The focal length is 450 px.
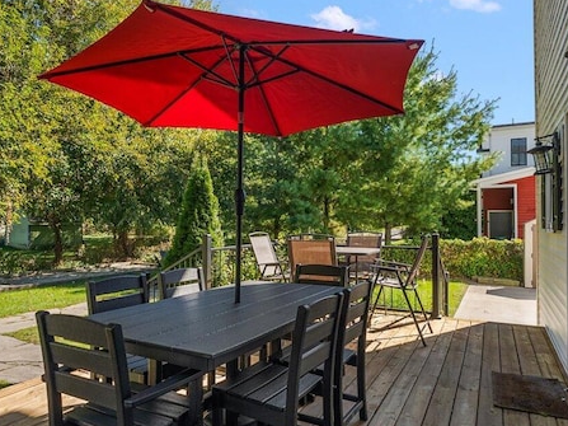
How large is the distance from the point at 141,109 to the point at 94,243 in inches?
420

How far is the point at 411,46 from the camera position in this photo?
246 centimetres

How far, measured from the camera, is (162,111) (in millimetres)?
3406

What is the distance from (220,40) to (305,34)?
505 millimetres

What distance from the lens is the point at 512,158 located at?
1781 centimetres

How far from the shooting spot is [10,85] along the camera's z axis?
747 centimetres

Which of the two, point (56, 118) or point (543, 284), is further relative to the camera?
point (56, 118)

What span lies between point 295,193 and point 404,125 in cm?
324

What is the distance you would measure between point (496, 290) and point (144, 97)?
8910 millimetres

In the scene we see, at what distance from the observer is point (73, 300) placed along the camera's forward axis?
7.04m

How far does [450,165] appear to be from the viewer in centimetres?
1222

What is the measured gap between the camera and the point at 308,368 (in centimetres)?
203

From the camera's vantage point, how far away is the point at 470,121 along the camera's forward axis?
40.0 feet

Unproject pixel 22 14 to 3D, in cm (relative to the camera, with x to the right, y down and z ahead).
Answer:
(-617, -467, 1026)

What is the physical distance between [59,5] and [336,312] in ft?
38.3

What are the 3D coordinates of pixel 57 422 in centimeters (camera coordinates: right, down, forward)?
(-95, 88, 182)

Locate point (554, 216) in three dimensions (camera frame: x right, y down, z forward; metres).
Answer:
(2.43, 0.04, 4.18)

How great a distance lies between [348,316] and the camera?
2.50m

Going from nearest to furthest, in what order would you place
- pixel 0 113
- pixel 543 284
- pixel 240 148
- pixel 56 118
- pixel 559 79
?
1. pixel 240 148
2. pixel 559 79
3. pixel 543 284
4. pixel 0 113
5. pixel 56 118

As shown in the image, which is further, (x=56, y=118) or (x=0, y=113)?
(x=56, y=118)

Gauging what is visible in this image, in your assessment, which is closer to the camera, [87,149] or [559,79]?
[559,79]

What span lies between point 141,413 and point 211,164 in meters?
10.7

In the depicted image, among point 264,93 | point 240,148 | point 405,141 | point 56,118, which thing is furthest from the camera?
point 405,141
